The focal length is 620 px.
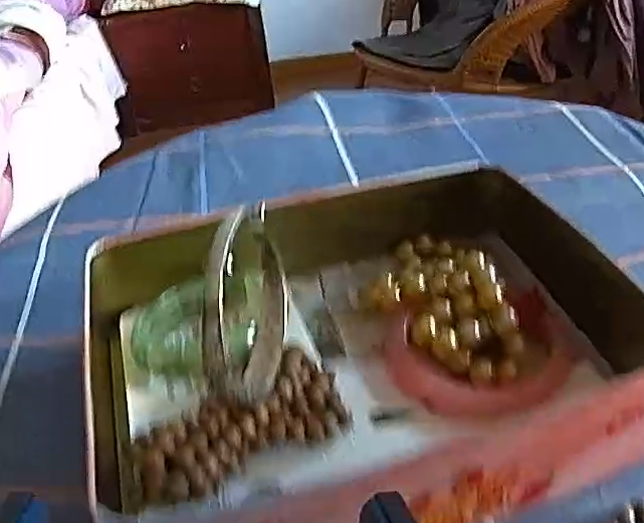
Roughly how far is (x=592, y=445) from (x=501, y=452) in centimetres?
3.9

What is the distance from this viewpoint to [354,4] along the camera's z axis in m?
2.354

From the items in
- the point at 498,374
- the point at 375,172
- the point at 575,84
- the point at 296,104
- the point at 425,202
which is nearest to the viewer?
the point at 498,374

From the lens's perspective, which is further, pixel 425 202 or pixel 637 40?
pixel 637 40

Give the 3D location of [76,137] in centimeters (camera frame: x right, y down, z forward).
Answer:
(-52.4, -28.5, 126.4)

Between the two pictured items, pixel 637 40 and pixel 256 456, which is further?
pixel 637 40

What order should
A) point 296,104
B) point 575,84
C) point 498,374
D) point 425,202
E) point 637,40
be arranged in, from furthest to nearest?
1. point 575,84
2. point 637,40
3. point 296,104
4. point 425,202
5. point 498,374

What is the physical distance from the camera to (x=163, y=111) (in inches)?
80.27

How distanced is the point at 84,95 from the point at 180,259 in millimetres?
1327

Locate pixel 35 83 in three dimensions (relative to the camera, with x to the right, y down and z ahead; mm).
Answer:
(-599, -405, 1204)

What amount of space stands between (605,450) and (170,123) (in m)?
2.052

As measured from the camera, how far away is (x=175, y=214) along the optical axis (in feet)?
1.123

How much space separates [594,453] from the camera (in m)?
0.180

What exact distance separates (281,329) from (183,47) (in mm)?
1907

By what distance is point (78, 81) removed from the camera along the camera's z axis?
1416 millimetres

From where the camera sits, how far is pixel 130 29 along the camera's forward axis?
1.863m

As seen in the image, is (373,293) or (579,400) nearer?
(579,400)

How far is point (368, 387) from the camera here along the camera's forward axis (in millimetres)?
234

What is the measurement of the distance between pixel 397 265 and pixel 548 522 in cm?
14.6

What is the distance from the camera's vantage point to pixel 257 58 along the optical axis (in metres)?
2.001

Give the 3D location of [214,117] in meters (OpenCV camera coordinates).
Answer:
(-0.358, -0.503, 2.090)

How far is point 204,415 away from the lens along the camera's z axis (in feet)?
0.648

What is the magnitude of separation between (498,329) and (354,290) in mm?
76
